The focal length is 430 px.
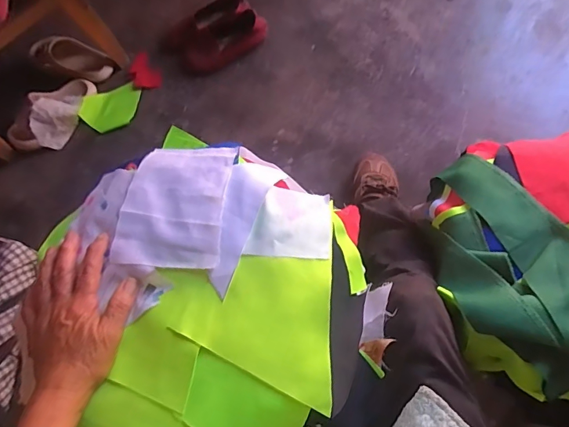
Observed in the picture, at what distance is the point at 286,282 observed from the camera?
1.377 feet

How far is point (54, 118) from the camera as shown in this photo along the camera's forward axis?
105.6 centimetres

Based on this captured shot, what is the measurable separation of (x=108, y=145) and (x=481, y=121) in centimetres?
87.1

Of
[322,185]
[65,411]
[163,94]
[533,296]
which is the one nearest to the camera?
[65,411]

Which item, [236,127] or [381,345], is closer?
[381,345]

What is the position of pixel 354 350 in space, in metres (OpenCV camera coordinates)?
(0.077, 0.149, 0.449)

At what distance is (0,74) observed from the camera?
1.255 m

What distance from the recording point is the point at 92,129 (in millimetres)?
1072

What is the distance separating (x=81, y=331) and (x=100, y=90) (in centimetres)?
84.3

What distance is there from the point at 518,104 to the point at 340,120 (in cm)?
41.1

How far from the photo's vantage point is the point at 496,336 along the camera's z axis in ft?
1.492

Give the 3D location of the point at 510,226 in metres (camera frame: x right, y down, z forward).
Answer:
(0.287, 0.016, 0.511)

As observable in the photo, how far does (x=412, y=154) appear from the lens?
0.943 m

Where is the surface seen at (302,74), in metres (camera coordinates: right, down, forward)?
(0.048, -0.330, 1.035)

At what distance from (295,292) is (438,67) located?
0.798m

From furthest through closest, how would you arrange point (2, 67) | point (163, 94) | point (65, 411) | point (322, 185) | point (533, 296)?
point (2, 67), point (163, 94), point (322, 185), point (533, 296), point (65, 411)

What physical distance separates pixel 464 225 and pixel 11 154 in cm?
100.9

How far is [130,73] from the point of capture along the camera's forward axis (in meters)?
1.104

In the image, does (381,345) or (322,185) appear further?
(322,185)

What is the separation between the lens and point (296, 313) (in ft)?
1.347

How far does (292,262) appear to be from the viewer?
0.427 metres

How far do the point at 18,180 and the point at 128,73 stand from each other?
1.173ft

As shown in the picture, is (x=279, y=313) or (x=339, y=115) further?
(x=339, y=115)
